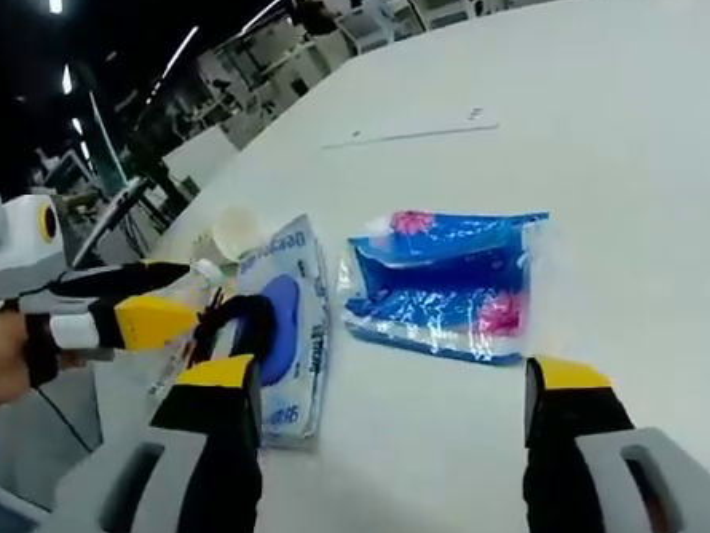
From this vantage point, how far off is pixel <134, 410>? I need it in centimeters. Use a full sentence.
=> The z-distance from the camera to pixel <134, 410> is 32.7 centimetres.
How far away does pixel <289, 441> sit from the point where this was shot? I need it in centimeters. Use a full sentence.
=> The camera sees pixel <289, 441> at a depth of 19.8 centimetres.
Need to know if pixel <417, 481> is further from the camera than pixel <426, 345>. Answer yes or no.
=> no
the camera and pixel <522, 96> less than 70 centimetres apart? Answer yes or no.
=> yes
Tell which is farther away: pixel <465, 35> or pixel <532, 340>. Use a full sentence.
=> Comparing how far pixel <465, 35> and pixel <532, 340> are from the camera, the farther is pixel <465, 35>.
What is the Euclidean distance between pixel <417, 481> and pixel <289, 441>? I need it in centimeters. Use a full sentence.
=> Measured in 3D, the distance from pixel <417, 481> to pixel <289, 441> is 8.7 centimetres.
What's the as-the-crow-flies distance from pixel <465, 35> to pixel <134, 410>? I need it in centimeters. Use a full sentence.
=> Going straight from pixel <465, 35> to pixel <134, 410> covers 92.6 centimetres.
